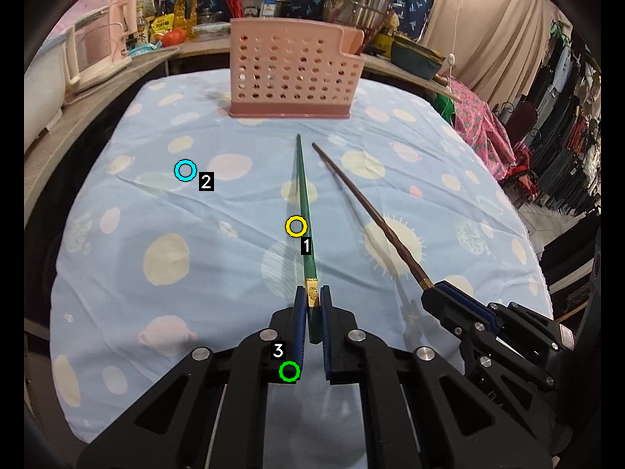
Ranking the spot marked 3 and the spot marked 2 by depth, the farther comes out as the spot marked 2.
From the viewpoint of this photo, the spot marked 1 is 0.188 m away.
